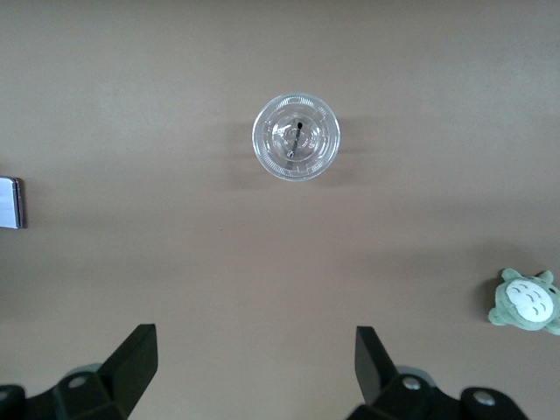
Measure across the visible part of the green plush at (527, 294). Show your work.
True size ≈ 8.0 cm
Opposite edges: (523, 329), (530, 276)
Size in the image = √((530 - 523)² + (329 - 276)²) = 53 px
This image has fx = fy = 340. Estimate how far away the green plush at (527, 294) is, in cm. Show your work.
Distance = focal length × true size / size in the image = 340 × 8.0 / 53 = 51.3 cm
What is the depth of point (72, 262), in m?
0.59
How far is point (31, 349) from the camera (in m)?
0.63
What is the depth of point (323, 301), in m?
0.57
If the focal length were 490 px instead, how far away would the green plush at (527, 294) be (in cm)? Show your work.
Distance = focal length × true size / size in the image = 490 × 8.0 / 53 = 74.0 cm
